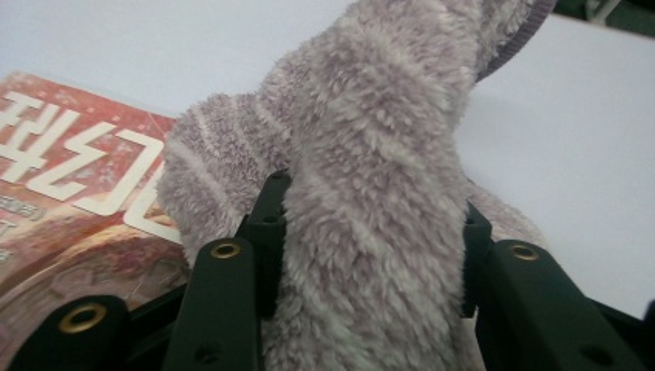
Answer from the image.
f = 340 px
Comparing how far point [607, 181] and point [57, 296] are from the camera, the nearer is point [57, 296].
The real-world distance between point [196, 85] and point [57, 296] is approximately 11.5 centimetres.
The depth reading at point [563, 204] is 16.0 centimetres.
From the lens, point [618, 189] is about 16.7 centimetres away.
